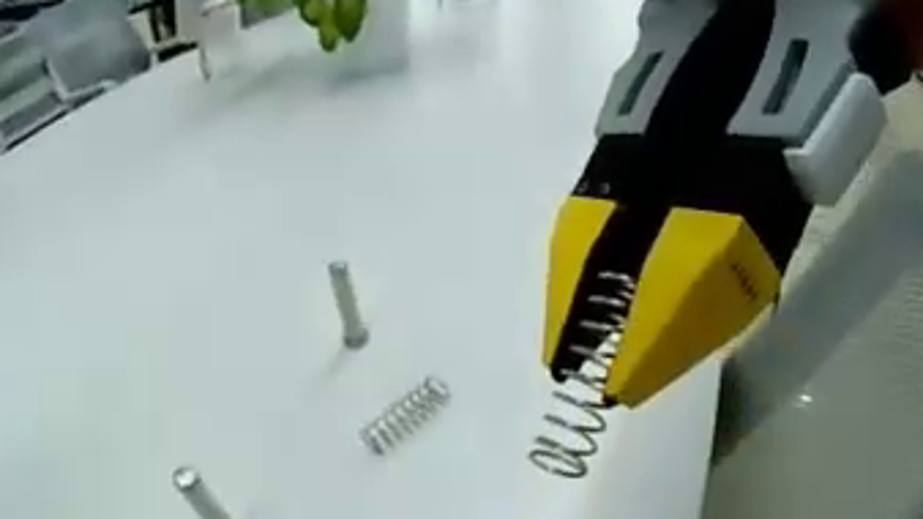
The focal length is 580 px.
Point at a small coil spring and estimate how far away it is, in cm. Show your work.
Position in the image: (405, 416)
Edges: (369, 444), (446, 386)
Size in pixels = sqrt((446 - 369)^2 + (444 - 386)^2) = 96 px
Actual size: about 5.3 cm
Distance = focal length * actual size / size in pixels = 580 * 5.3 / 96 = 32.0 cm
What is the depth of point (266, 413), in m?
0.308
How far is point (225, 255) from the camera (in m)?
0.437
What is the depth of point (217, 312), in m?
0.379
